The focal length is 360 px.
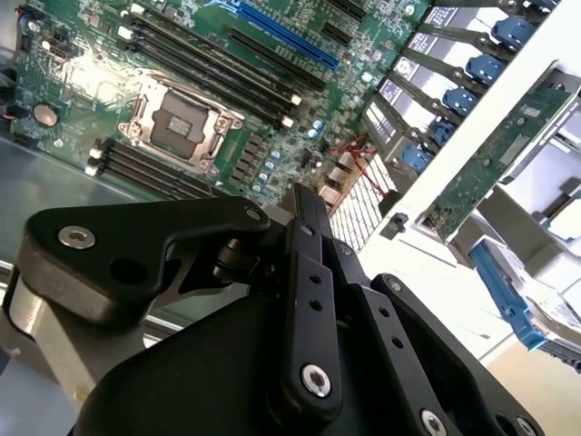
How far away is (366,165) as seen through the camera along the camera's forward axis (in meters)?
0.32

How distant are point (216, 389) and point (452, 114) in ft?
0.68

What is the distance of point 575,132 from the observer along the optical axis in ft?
1.14

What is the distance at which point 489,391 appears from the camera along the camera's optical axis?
0.08 metres

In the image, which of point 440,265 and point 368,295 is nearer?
point 368,295

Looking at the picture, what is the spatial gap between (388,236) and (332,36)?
0.18 meters

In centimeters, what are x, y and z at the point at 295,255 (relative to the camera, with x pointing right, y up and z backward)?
(0.2, -1.0, -9.6)

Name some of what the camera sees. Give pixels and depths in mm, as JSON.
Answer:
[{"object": "gpu", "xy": [481, 173], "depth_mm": 315}]

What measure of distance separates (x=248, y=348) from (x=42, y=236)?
1.74 inches

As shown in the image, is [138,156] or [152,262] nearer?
[152,262]

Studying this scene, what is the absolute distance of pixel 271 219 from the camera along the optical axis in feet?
0.40

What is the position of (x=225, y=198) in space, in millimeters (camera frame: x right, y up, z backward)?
(-19, 6, -110)

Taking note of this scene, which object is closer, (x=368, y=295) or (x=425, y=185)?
(x=368, y=295)

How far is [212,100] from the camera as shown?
12.64 inches

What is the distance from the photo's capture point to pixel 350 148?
33.1 cm

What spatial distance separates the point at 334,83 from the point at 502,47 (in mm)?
145

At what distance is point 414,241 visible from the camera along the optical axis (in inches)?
16.86

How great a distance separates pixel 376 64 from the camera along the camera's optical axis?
1.004 ft
